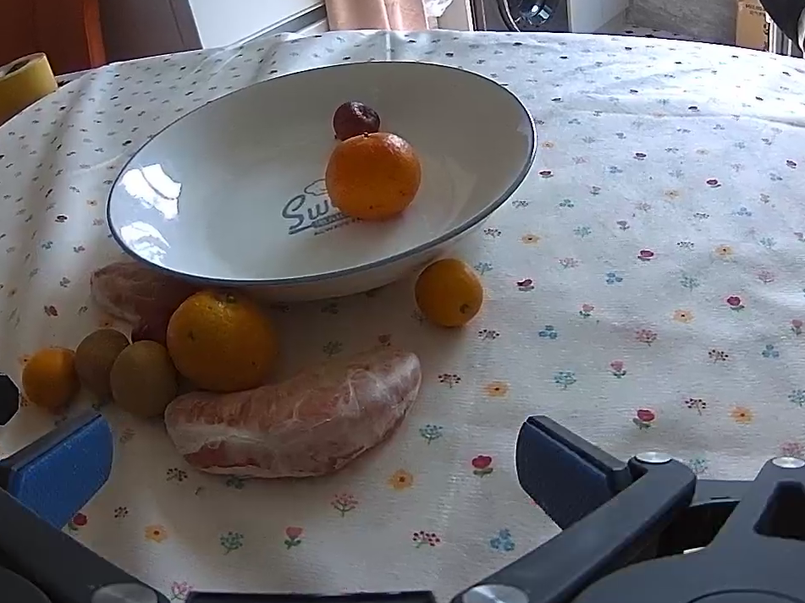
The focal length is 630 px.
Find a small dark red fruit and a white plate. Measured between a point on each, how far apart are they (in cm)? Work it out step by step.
Small dark red fruit: at (351, 114), depth ≈ 34.0 cm
White plate: at (224, 199), depth ≈ 33.4 cm
Difference in the image plane ≈ 8.3 cm
Depth difference = 34.0 − 33.4 = 0.6 cm
Distance = √(difference in the image plane² + depth difference²) = √(8.3² + 0.6²) = 8.3 cm
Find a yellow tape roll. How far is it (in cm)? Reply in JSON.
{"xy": [18, 84], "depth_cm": 56.8}
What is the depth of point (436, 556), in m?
0.164
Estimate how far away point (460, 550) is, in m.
0.163
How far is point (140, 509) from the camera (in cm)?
19.4
